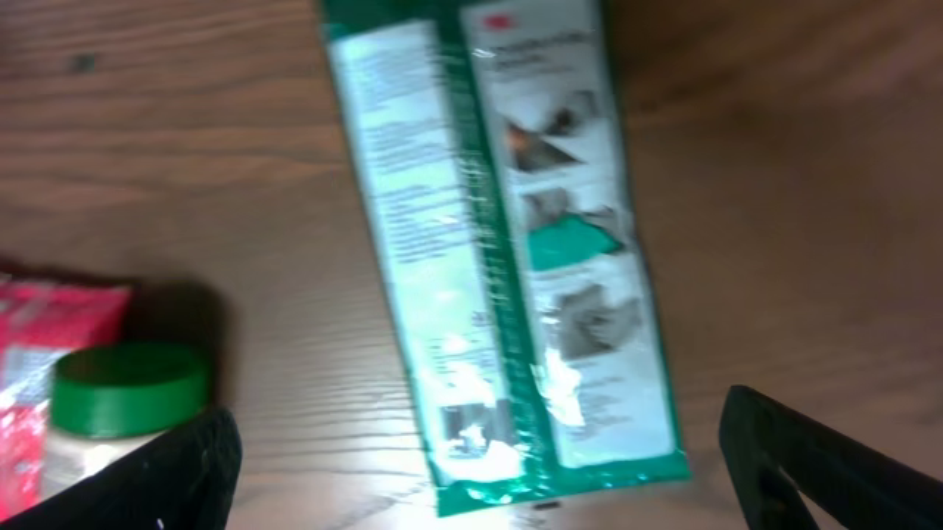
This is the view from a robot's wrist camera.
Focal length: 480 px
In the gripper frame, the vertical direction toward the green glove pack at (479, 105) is up.
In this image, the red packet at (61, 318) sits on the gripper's left.
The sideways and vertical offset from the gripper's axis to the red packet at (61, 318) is 21.6 cm left and 6.0 cm down.
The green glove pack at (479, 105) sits 17.7 cm from the gripper's fingertips.
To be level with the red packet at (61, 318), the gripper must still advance 14.2 cm.
